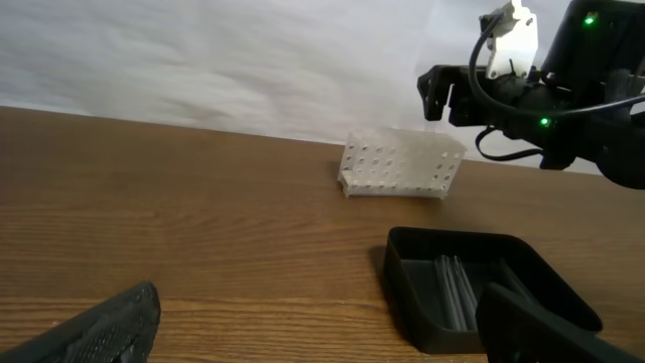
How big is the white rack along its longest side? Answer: Around 18.7 cm
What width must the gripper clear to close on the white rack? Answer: Around 10.5 cm
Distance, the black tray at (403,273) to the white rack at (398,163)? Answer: Around 21.2 cm
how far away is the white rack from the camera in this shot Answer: Around 49.4 cm
